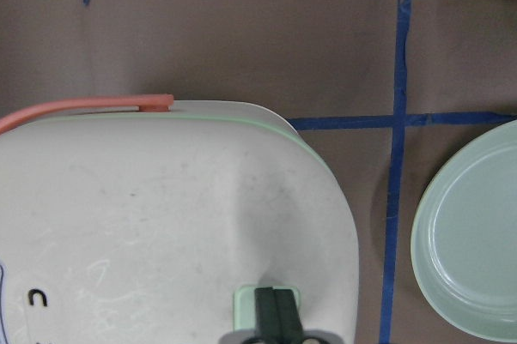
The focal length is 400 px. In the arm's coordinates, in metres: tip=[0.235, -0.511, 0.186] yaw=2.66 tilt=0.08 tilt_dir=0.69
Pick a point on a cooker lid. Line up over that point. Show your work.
Cooker lid: at (138, 238)
Spot straight below the gripper: (266, 198)
Error right in the image ≈ -0.053 m
Error up in the image ≈ 0.032 m (as if seen from straight overhead; perspective puts the point's pixel below the landing spot)
Image right, in the arm's axes = (cos(yaw), sin(yaw)) = (cos(2.66), sin(2.66)) = (-0.886, 0.463)
Image up, in the arm's axes = (-sin(yaw), cos(yaw)) = (-0.463, -0.886)
Move = error right * image right + error up * image up = -0.053 * (-0.886, 0.463) + 0.032 * (-0.463, -0.886) = (0.032, -0.053) m
New position = tip + move = (0.235, -0.511) + (0.032, -0.053) = (0.267, -0.564) m
Distance to move = sqrt(0.032^2 + (-0.053)^2) = 0.062 m
Lined up already (within 0.02 m)? 0.062 >= 0.02, so no
